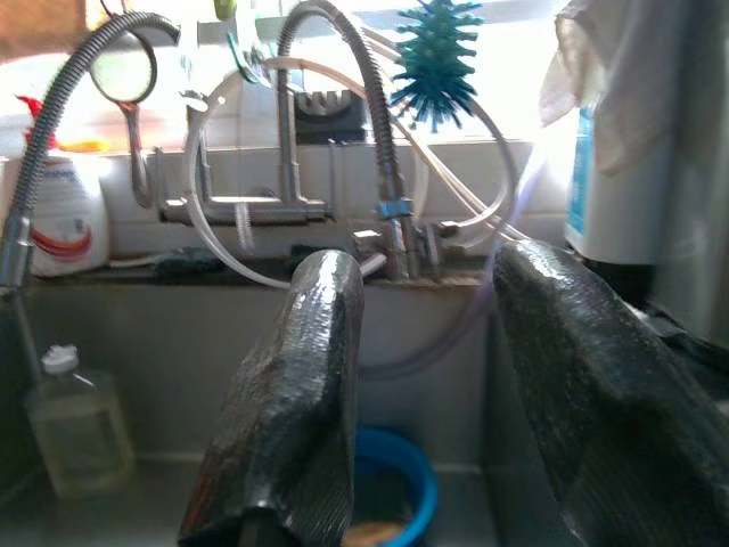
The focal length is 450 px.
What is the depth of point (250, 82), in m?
0.456
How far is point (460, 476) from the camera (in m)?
0.487
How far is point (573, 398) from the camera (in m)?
0.061
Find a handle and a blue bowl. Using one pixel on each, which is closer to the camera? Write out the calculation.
Handle: pixel (140, 182), depth ≈ 53.1 cm
Blue bowl: pixel (381, 449), depth ≈ 47.4 cm
Comparison: 47.4 < 53.1
Closer: blue bowl
